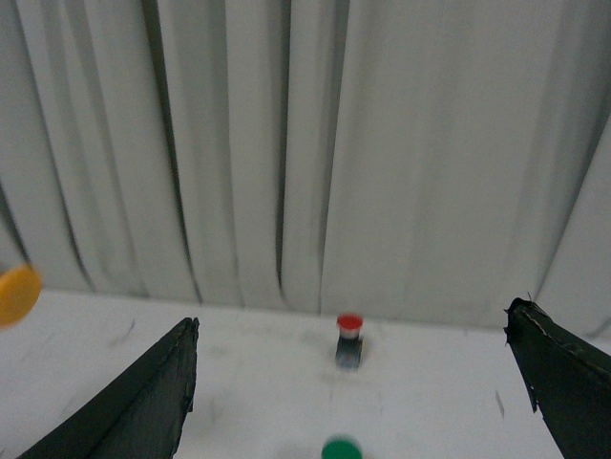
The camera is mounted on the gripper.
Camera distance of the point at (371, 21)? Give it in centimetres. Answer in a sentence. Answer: Its depth is about 45.1cm.
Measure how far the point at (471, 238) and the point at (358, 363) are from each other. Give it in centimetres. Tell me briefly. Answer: Approximately 24.8cm.
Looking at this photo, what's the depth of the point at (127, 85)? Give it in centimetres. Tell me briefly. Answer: Somewhere near 54.6cm.
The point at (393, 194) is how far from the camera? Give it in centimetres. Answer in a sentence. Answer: It's 54.8cm away.
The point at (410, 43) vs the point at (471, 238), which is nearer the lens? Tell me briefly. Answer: the point at (410, 43)
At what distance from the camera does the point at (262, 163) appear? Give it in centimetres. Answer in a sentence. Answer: The depth is 55.4cm.
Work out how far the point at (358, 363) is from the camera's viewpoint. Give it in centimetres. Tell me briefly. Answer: Around 55.6cm.
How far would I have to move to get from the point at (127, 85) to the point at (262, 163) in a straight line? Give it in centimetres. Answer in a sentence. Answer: I'd say 22.5cm.
